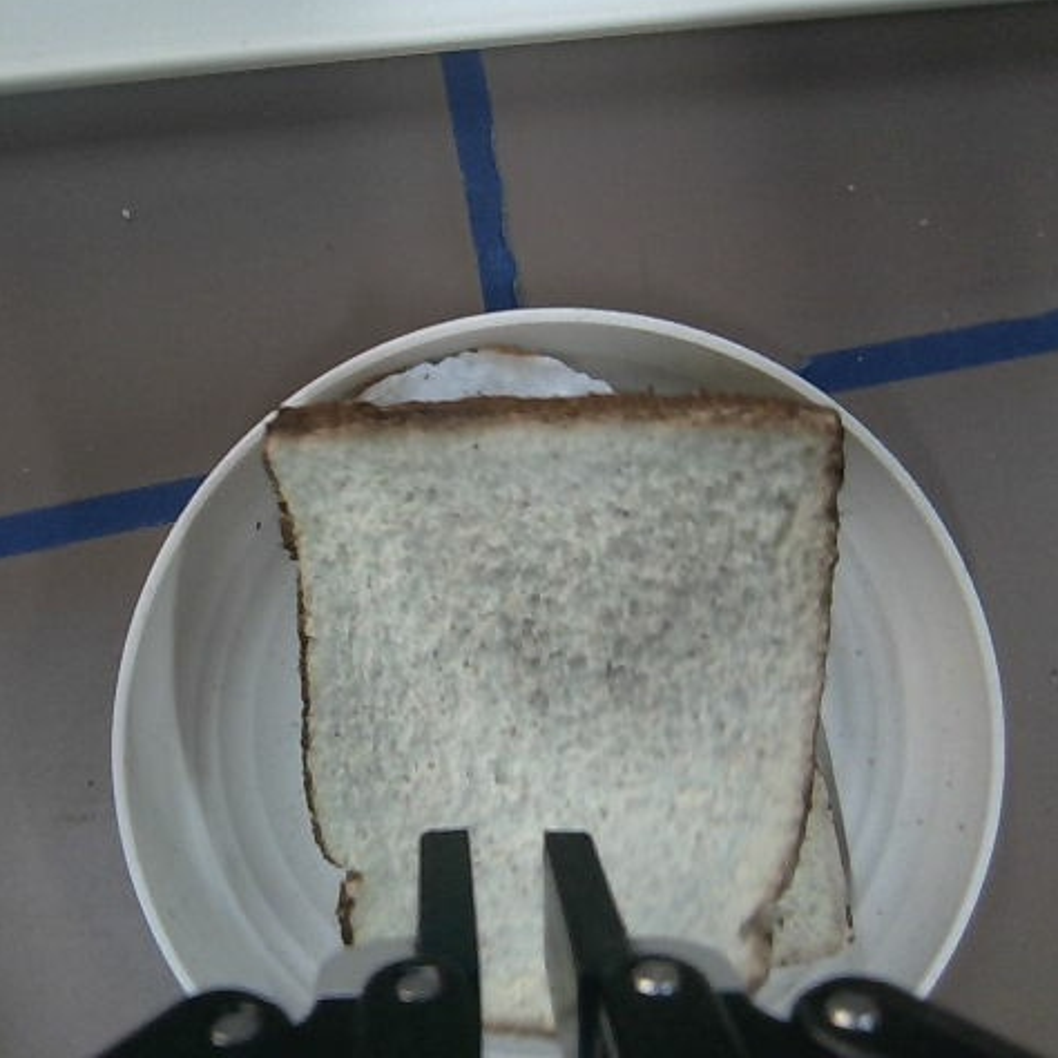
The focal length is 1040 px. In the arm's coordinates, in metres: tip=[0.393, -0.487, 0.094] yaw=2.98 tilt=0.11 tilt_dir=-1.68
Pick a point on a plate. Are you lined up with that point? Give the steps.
Plate: pixel (233, 878)
Where the gripper would land: (489, 804)
Gap right in the picture ≈ -0.060 m
Gap up in the picture ≈ -0.026 m
Picture right, in the arm's axes = (cos(yaw), sin(yaw)) = (cos(2.98), sin(2.98)) = (-0.987, 0.161)
Picture up, in the arm's axes = (-sin(yaw), cos(yaw)) = (-0.161, -0.987)
Move = gap right × picture right + gap up × picture up = -0.060 × (-0.987, 0.161) + (-0.026) × (-0.161, -0.987) = (0.063, 0.016) m
Goal = tip + move = (0.393, -0.487) + (0.063, 0.016) = (0.456, -0.471) m
Length of the move = √(0.063² + 0.016²) = 0.065 m
Lined up (within 0.02 m)? 0.065 ≥ 0.02, so no
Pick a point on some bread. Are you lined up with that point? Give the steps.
Bread: pixel (565, 599)
Where the gripper would land: (489, 804)
Gap right in the picture ≈ 0.015 m
Gap up in the picture ≈ 0.042 m
Picture right, in the arm's axes = (cos(yaw), sin(yaw)) = (cos(2.98), sin(2.98)) = (-0.987, 0.161)
Picture up, in the arm's axes = (-sin(yaw), cos(yaw)) = (-0.161, -0.987)
Move = gap right × picture right + gap up × picture up = 0.015 × (-0.987, 0.161) + 0.042 × (-0.161, -0.987) = (-0.022, -0.039) m
Goal = tip + move = (0.393, -0.487) + (-0.022, -0.039) = (0.371, -0.526) m
Length of the move = √((-0.022)² + (-0.039)²) = 0.045 m
Lined up (within 0.02 m)? 0.045 ≥ 0.02, so no
